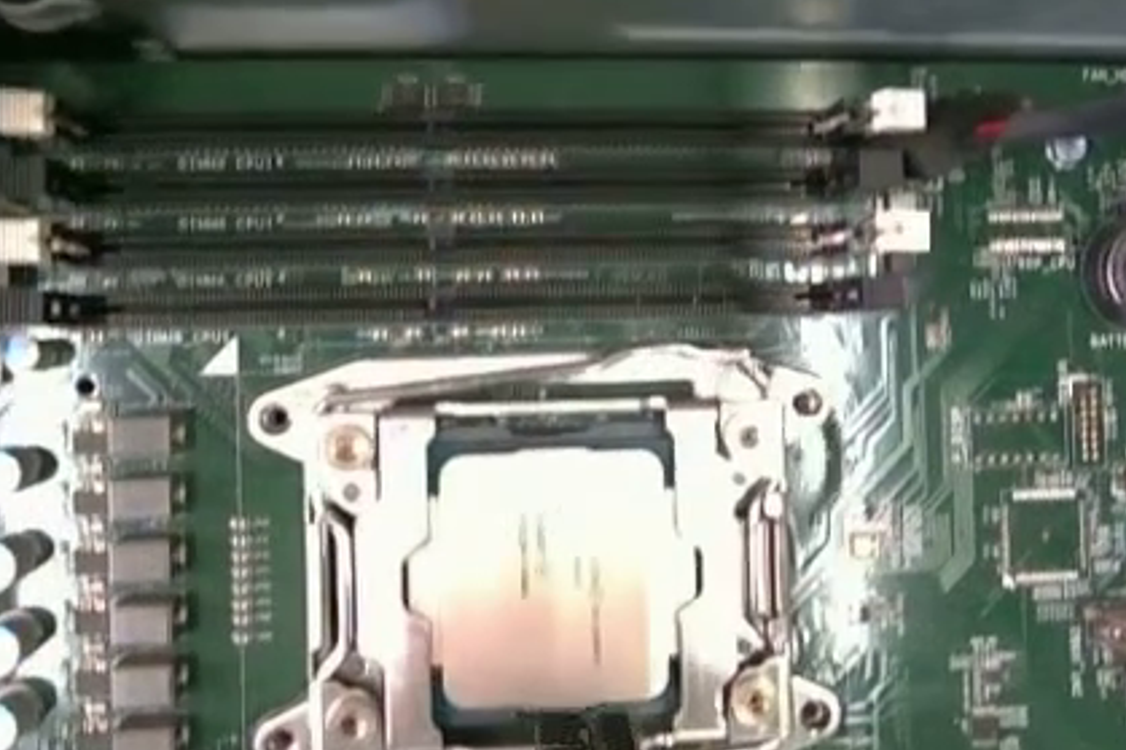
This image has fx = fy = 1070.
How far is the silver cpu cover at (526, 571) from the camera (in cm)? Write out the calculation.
True size ≈ 8.2 cm
Edges: (310, 581), (788, 559)
Size in pixels = √((788 - 310)² + (581 - 559)²) = 479 px
Depth = focal length · true size / size in pixels = 1070 · 8.2 / 479 = 18.3 cm
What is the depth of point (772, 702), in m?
0.185
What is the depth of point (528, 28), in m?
0.180
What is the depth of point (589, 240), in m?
0.189
